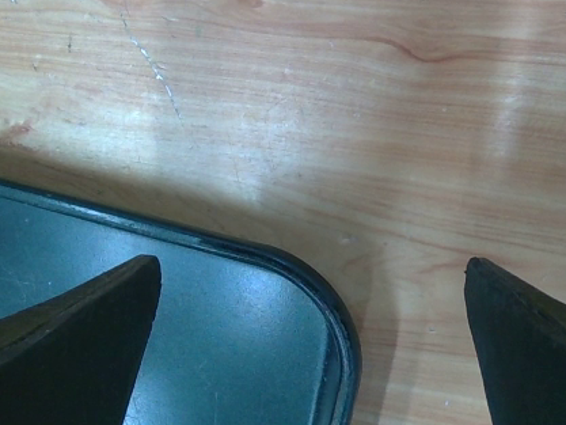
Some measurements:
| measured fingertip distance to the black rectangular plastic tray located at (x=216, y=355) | 8 centimeters |
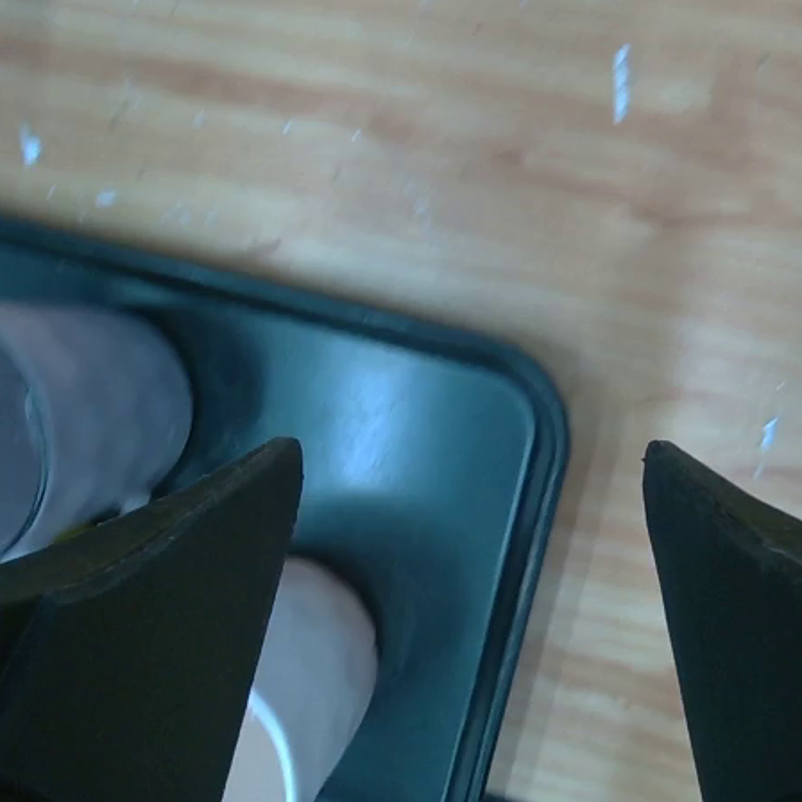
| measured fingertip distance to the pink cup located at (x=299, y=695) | 13 centimeters |
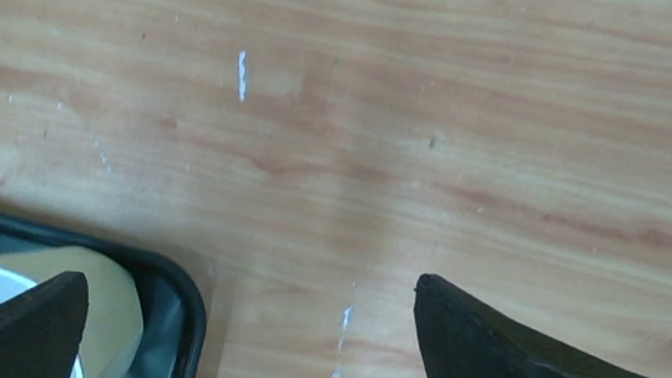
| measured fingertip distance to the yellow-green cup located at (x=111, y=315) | 13 centimeters |
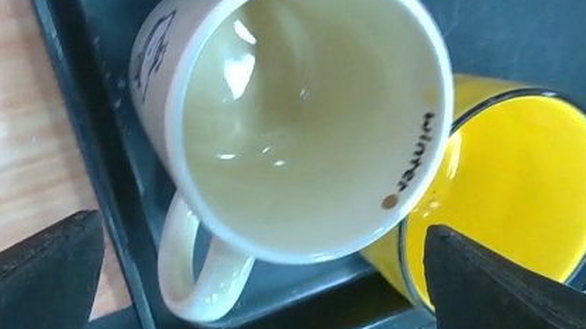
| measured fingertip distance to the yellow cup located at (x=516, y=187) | 14 centimeters |
